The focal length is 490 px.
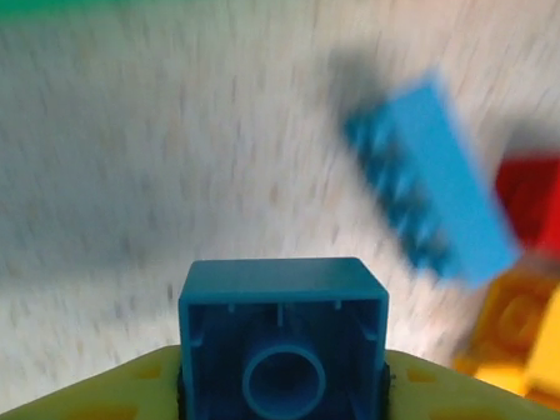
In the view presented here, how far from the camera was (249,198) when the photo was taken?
16.4 cm

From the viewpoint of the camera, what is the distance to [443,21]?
0.174 meters

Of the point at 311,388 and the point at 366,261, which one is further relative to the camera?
the point at 366,261

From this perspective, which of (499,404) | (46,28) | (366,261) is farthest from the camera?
(366,261)

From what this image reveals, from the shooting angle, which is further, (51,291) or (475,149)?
(475,149)

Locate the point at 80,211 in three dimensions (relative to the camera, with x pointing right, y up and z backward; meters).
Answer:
(-0.063, -0.001, -0.154)

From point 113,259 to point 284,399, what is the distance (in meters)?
0.093

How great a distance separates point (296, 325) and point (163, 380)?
24mm

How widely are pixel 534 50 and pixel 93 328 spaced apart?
0.611ft

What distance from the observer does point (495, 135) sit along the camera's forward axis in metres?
0.180

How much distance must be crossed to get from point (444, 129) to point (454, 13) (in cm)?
6.0

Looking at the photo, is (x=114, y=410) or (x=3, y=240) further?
(x=3, y=240)

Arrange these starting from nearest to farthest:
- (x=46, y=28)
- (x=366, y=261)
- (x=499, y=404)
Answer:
(x=499, y=404)
(x=46, y=28)
(x=366, y=261)

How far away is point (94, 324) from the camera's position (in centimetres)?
15.6

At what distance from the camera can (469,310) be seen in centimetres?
18.1

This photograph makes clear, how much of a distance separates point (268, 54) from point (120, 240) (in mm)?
78

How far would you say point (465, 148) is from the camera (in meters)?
0.144

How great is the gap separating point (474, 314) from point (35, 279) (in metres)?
0.153

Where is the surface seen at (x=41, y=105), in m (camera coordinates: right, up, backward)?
(-0.074, 0.033, -0.150)

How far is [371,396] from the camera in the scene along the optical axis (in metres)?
0.078

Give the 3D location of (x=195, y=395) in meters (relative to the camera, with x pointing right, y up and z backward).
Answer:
(-0.014, -0.030, -0.079)

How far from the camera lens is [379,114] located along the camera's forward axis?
0.142m

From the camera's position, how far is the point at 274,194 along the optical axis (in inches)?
6.50
